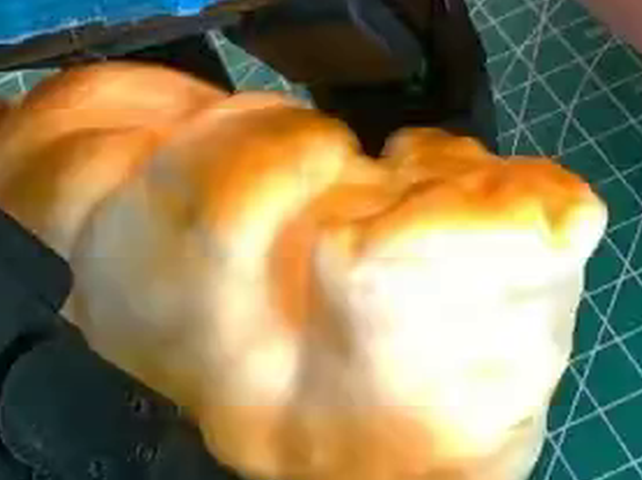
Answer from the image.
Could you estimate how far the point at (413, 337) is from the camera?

Looks like 4.2 in.

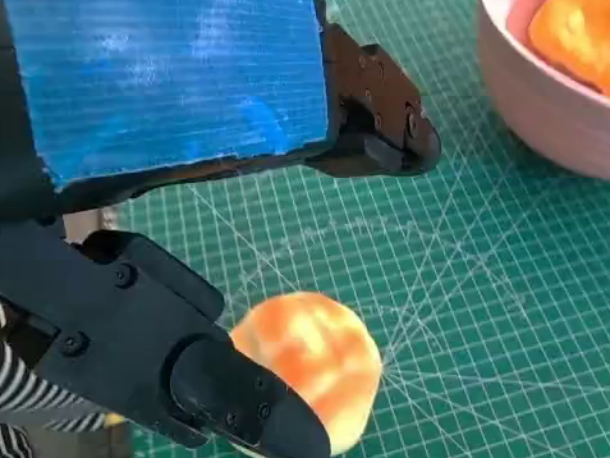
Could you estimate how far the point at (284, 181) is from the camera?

Looks like 12.4 in.

